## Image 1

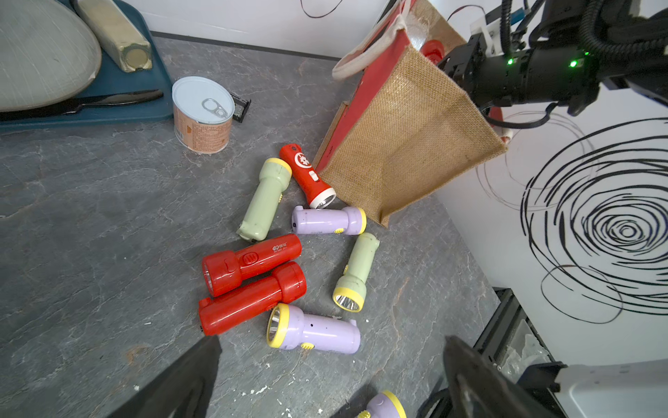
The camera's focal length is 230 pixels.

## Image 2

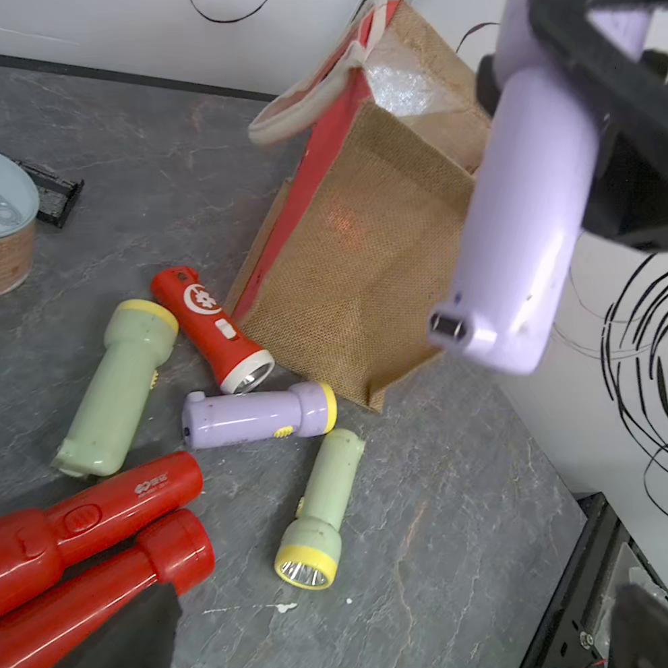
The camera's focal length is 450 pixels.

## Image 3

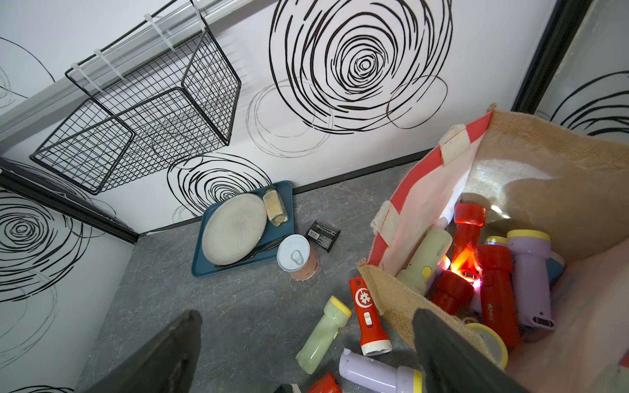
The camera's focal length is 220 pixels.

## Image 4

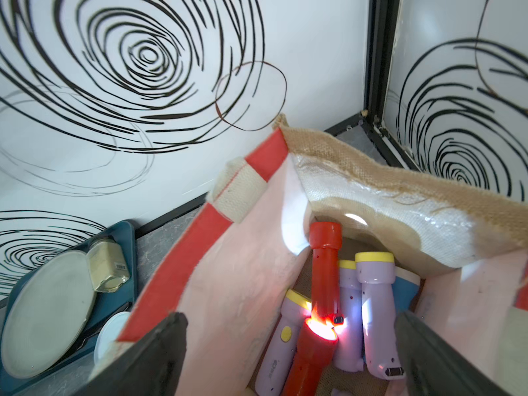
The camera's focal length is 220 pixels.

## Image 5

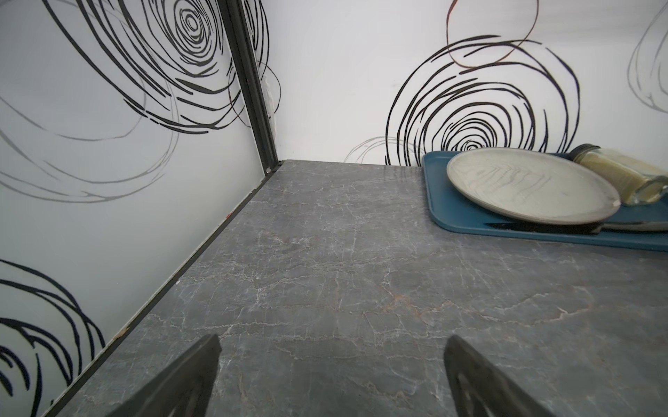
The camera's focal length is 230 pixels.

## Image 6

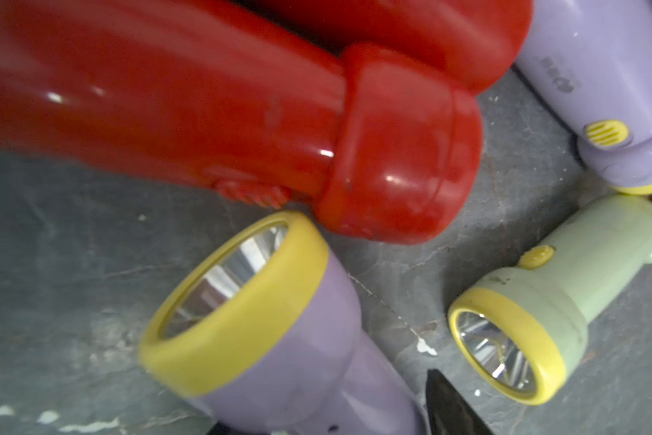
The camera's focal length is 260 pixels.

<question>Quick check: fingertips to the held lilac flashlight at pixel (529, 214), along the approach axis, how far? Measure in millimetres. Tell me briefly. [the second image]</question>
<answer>67 mm or so.</answer>
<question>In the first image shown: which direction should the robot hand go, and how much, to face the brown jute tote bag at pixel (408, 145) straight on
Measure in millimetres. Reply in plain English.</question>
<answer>116 mm to the right and 12 mm up, then it's aligned.</answer>
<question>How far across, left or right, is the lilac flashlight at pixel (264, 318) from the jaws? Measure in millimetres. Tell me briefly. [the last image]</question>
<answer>16 mm to the left, roughly.</answer>
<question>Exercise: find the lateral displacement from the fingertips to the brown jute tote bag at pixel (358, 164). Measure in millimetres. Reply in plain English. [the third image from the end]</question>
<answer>43 mm to the right to line up with the brown jute tote bag at pixel (358, 164).</answer>
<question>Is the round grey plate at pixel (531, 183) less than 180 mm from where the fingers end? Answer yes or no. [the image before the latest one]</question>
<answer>No</answer>
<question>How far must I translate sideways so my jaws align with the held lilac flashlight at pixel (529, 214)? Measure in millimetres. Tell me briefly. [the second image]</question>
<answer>Probably 38 mm to the right.</answer>
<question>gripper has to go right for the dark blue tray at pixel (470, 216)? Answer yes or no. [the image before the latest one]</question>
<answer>Yes</answer>
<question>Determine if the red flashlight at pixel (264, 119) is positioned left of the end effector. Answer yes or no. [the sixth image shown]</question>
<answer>Yes</answer>
